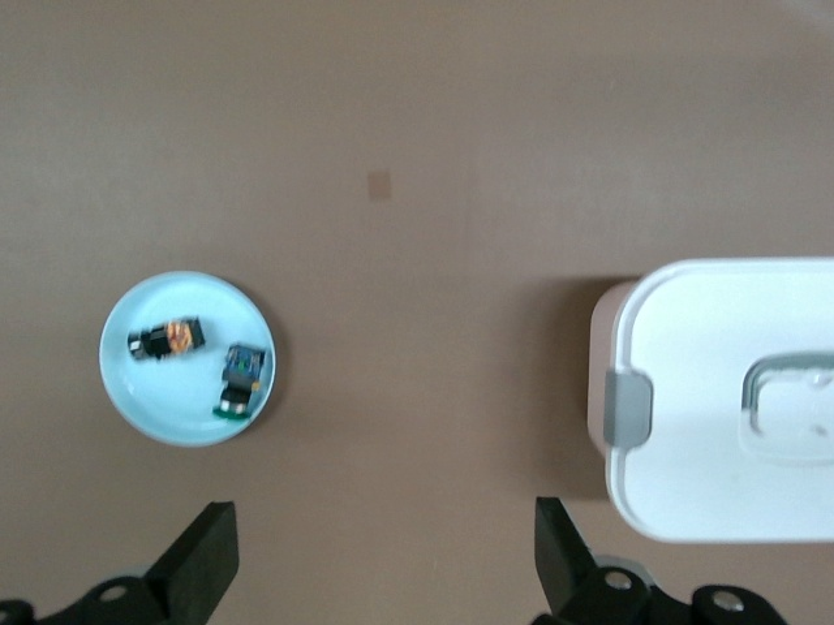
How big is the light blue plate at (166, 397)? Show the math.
Actual size ≈ 18.6 cm
Edges: (99, 359), (275, 359)
Size in the image = 275 - 99 = 176 px
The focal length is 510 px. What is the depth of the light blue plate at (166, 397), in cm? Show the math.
Depth = focal length × actual size / size in the image = 510 × 18.6 / 176 = 53.9 cm
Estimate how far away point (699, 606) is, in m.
0.095
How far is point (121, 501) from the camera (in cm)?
57.1
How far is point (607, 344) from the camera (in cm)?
43.5
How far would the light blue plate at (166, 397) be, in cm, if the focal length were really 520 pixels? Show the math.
Depth = focal length × actual size / size in the image = 520 × 18.6 / 176 = 55.0 cm
